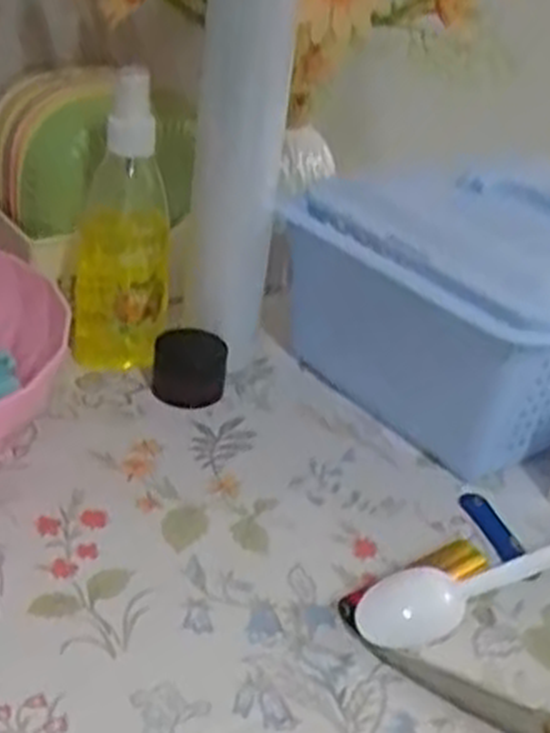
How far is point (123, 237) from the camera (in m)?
0.545
